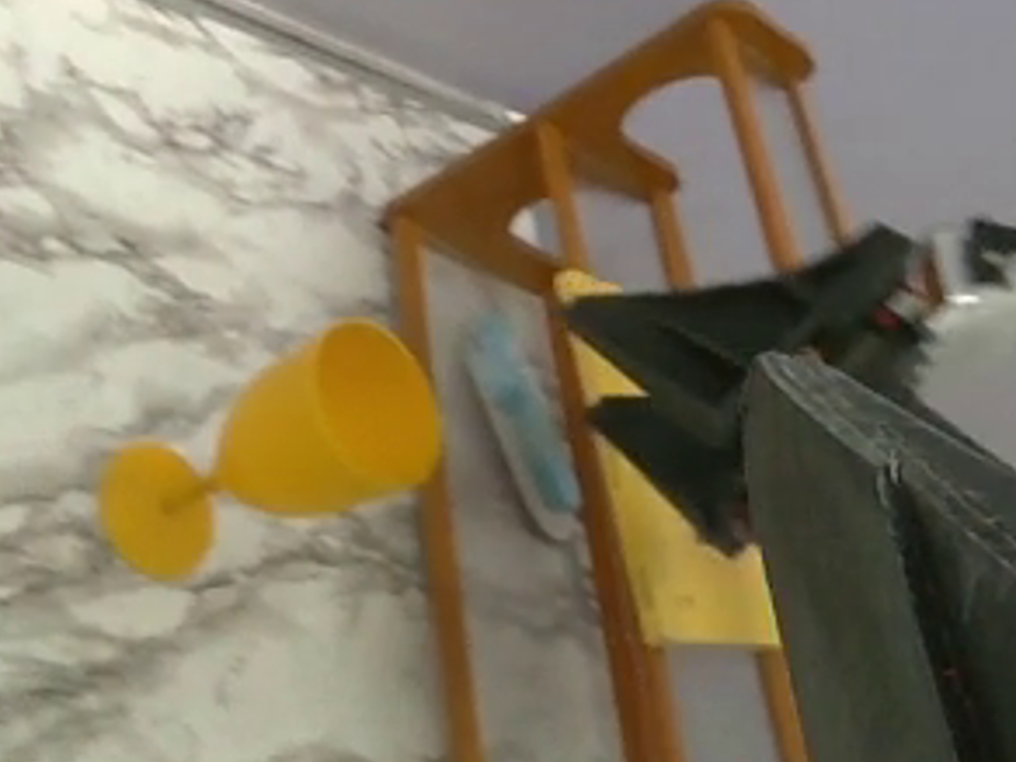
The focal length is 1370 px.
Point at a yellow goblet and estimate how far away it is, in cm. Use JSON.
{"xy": [335, 426], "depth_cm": 64.7}
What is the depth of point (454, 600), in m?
0.83
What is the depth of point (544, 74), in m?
1.17
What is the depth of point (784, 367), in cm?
14.2
